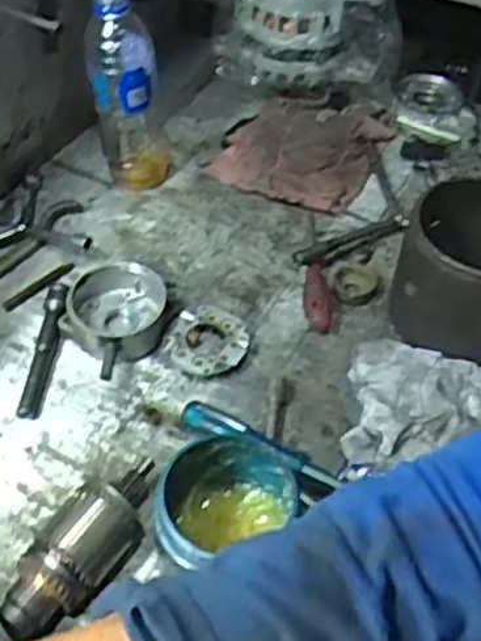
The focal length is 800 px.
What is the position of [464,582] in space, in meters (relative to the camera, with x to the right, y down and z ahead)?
(0.085, 0.099, 0.318)

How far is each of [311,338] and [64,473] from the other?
0.24m

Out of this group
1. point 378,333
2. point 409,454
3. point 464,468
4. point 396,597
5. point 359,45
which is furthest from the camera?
point 359,45

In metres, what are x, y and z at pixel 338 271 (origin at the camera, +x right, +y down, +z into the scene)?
(0.092, -0.046, 0.758)

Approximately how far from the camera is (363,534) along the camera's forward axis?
1.070ft

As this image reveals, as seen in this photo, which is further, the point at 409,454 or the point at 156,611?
the point at 409,454

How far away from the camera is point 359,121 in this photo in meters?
0.88

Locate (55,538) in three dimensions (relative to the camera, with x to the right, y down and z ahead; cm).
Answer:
(-12.1, 14.1, 53.7)

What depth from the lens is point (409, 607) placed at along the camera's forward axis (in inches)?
12.19

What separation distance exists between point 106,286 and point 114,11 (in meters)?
0.24

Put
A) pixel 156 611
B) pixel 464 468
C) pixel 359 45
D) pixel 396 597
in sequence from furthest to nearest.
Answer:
pixel 359 45
pixel 464 468
pixel 396 597
pixel 156 611

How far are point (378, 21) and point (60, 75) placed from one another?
347 millimetres

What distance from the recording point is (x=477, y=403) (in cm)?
65.3

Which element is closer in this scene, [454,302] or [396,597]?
[396,597]

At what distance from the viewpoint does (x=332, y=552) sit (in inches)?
12.32

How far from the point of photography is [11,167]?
2.614 ft

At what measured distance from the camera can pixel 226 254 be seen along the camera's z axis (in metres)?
0.78

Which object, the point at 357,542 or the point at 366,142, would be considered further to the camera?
the point at 366,142

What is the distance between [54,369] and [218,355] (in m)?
0.14

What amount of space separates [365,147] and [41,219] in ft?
1.17

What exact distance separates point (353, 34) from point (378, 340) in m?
0.35

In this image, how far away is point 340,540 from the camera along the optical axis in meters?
0.32

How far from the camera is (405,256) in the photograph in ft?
2.21
